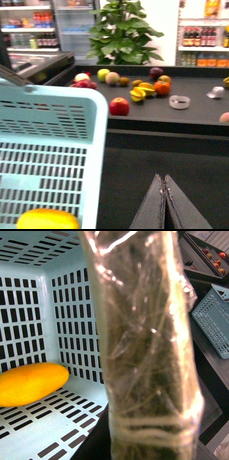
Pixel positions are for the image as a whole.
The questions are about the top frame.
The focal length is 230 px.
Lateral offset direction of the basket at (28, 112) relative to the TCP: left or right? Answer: left
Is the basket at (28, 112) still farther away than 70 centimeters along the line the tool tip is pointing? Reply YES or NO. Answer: NO.
